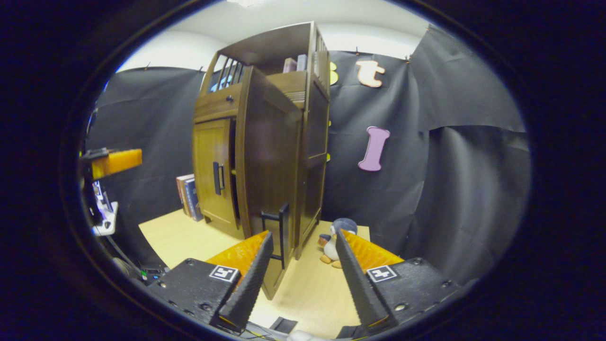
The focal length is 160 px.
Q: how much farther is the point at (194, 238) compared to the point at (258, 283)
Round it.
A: Roughly 47 centimetres.
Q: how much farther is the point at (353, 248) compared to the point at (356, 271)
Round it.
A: Roughly 3 centimetres.
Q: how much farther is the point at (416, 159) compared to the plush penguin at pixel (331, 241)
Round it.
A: Roughly 26 centimetres.
